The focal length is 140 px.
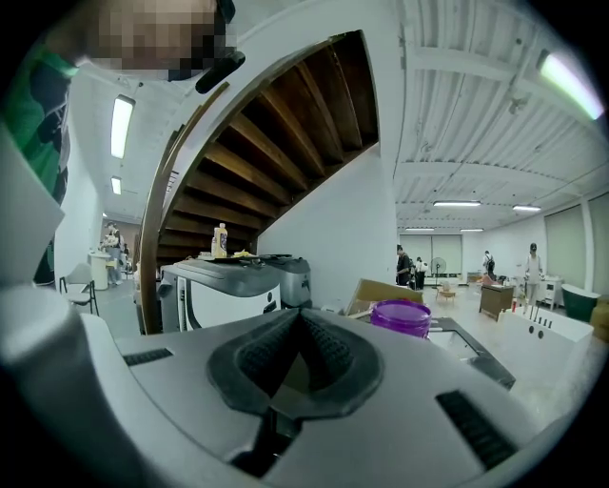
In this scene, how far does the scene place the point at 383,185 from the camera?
146.6 cm

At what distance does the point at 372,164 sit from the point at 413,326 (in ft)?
5.87

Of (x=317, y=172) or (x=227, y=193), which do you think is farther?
(x=317, y=172)

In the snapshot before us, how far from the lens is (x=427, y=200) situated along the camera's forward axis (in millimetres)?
3047

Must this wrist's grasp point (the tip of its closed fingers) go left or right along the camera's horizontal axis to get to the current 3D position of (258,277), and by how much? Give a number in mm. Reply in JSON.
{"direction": "left", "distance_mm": 207}

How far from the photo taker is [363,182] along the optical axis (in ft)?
5.09

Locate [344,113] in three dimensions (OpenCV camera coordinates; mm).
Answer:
(394, -1167, 1043)

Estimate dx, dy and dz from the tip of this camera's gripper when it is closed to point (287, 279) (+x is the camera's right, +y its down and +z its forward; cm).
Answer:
(-11.7, 28.7, 112.6)

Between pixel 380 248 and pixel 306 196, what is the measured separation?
1.08 meters

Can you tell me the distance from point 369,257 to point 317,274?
0.62 m

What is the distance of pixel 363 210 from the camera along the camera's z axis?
1.53 m

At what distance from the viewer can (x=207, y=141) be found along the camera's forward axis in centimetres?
73.2

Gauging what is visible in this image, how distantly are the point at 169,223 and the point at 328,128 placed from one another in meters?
1.78

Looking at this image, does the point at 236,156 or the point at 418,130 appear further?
the point at 418,130

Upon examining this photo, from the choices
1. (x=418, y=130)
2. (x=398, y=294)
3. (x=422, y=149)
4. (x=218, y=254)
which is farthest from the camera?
(x=422, y=149)

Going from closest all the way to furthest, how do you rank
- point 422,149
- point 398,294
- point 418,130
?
point 398,294 < point 418,130 < point 422,149

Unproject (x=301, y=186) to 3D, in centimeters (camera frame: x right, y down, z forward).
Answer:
(-1.0, -65.0, 165.5)

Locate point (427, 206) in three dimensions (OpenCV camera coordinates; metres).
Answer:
(3.279, -0.901, 3.010)

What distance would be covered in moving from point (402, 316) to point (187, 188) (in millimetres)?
1622

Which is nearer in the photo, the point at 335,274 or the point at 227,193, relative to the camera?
the point at 227,193

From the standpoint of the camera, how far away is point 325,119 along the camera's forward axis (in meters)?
1.00

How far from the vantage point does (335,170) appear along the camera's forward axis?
1.64 metres

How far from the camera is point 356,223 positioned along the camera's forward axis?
1.55 meters

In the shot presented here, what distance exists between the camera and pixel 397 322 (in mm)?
273

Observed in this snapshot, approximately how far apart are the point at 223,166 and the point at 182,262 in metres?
0.76

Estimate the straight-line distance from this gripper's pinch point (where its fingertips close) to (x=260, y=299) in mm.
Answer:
621

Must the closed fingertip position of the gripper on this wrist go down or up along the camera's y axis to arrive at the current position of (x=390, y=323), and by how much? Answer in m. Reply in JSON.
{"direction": "down", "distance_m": 0.143}
